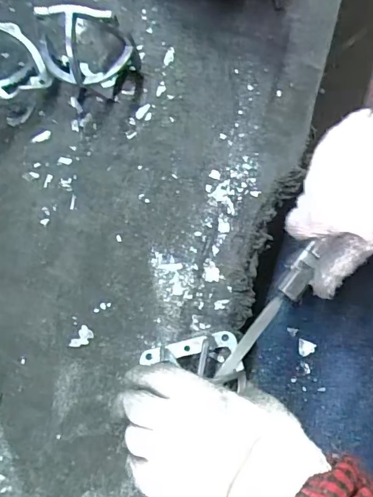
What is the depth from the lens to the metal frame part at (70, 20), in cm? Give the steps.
Edges: (40, 47), (134, 47)
Physical size parallel to the image plane ≈ 8.1 cm
Apparent size = 134 - 40 = 94 px
Focal length ≈ 460 px
Depth = focal length · physical size / apparent size = 460 · 8.1 / 94 = 39.6 cm
